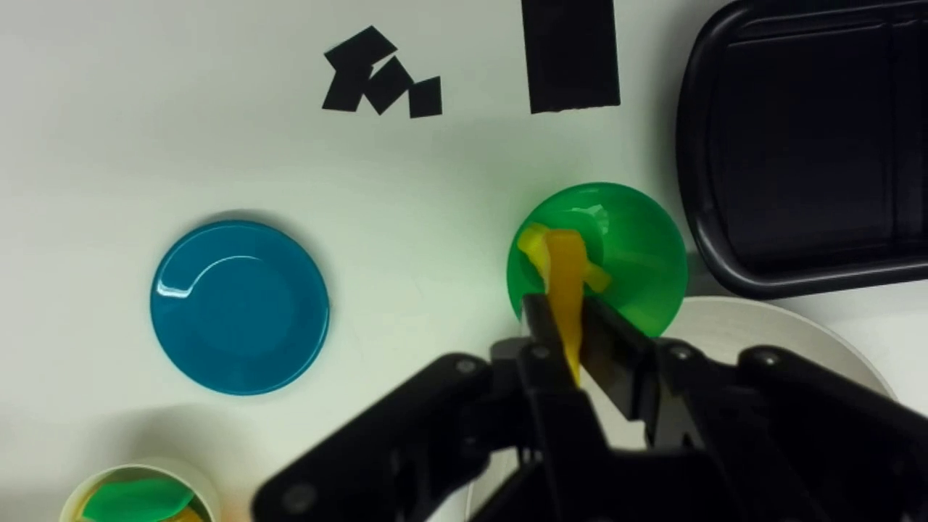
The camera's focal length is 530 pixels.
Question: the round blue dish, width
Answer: Approx. 9.8 centimeters.

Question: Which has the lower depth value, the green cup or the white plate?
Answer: The green cup.

